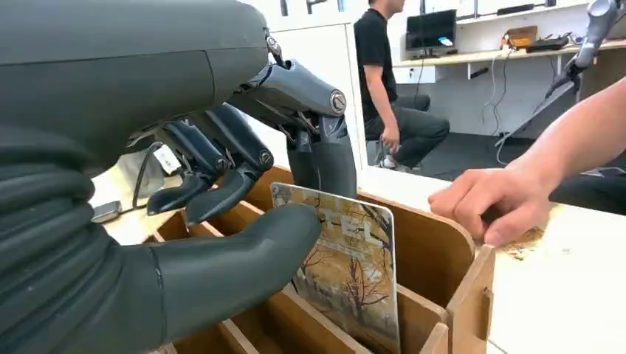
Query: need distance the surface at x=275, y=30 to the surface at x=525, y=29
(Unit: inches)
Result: 100.4
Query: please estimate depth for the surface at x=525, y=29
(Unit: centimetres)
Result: 222.6
